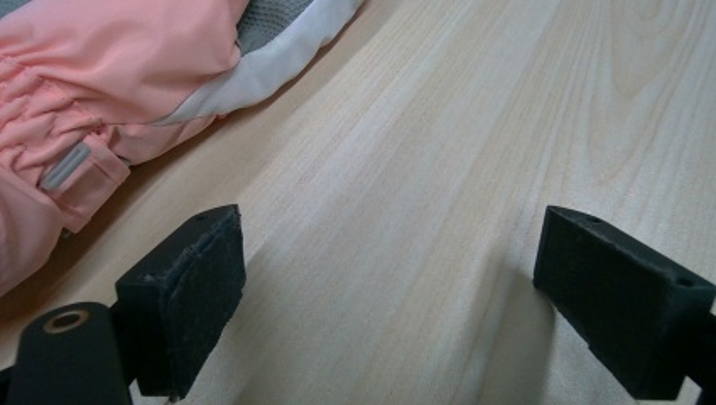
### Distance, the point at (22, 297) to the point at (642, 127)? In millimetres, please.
I'd say 200 millimetres.

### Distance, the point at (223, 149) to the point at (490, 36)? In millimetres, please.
I'd say 115 millimetres.

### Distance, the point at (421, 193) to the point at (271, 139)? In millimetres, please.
I'd say 54 millimetres.

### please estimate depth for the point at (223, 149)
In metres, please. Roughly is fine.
The camera is 0.12 metres from the point at (223, 149).

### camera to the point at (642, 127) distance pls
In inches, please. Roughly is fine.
5 inches, roughly.

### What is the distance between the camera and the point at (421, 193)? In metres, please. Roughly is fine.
Around 0.11 metres.

